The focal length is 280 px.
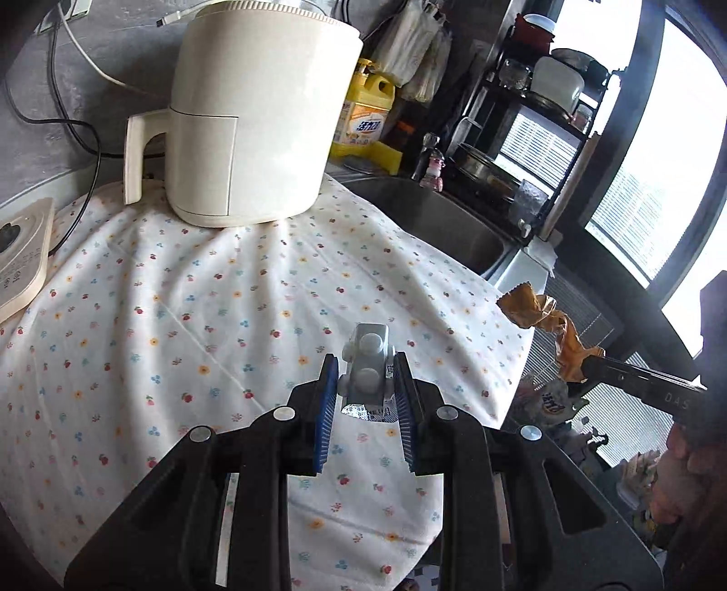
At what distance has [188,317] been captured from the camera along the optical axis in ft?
0.66

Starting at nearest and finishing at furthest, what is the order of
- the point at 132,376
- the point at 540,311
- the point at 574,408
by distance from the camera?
the point at 132,376 → the point at 540,311 → the point at 574,408

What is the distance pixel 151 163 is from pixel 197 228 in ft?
0.63

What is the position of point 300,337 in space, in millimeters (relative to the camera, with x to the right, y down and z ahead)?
(-51, 38, 226)

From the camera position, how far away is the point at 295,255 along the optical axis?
0.30m

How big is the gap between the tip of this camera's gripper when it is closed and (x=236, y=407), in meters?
0.10

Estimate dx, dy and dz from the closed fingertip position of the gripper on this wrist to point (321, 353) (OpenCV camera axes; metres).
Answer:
(-0.034, 0.015, 0.091)

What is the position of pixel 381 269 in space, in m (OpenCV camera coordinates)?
(0.021, -0.025, 0.318)

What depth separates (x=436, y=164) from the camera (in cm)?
52.2

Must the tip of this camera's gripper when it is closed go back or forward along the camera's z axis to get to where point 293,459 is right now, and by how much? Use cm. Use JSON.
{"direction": "back", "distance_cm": 6.9}

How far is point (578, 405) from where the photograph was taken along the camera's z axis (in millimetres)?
728

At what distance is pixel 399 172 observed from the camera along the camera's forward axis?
64.1 centimetres

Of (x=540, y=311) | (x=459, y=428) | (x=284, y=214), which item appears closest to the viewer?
(x=459, y=428)

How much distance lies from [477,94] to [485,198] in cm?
32.0

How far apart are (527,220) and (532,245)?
0.08 m

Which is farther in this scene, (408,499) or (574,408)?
(574,408)

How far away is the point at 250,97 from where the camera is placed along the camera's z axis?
0.637 feet

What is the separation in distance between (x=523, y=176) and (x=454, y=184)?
1.069 feet

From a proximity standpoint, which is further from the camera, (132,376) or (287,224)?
(287,224)

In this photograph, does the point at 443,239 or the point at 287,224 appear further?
the point at 443,239

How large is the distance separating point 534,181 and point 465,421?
92.7cm

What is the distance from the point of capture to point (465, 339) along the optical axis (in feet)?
0.89

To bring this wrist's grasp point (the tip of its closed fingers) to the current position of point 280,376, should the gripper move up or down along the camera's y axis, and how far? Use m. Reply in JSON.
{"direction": "down", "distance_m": 0.028}

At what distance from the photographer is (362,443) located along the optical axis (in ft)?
0.57

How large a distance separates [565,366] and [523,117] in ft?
2.78

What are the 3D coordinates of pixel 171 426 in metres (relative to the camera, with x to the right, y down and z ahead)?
(-0.125, 0.088, 0.135)

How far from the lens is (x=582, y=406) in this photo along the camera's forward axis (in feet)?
2.36
